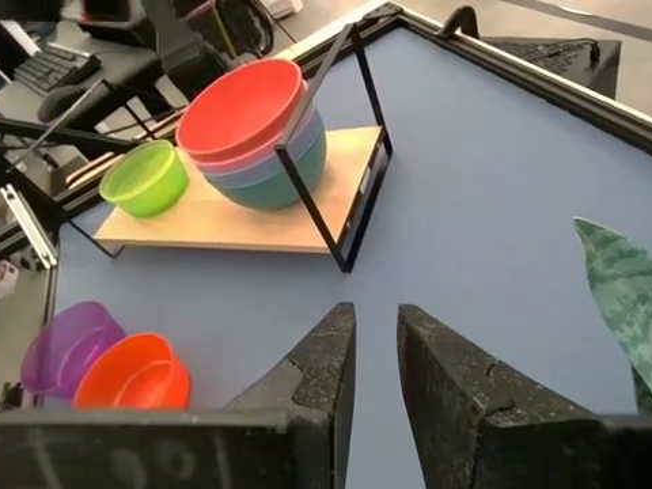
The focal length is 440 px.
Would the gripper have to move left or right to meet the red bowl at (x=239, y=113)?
Left, judging by the image.
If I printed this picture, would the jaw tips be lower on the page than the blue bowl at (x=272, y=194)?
Yes.
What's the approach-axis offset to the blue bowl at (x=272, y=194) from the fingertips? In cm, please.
Roughly 35.7 cm ahead of the tips.
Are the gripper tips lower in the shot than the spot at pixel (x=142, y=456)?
No.
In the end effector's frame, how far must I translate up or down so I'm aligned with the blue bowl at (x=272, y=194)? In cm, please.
You'd move 5.5 cm down.
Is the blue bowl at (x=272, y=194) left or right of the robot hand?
Left, as far as I can tell.
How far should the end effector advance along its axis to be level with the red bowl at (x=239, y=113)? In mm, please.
417 mm.
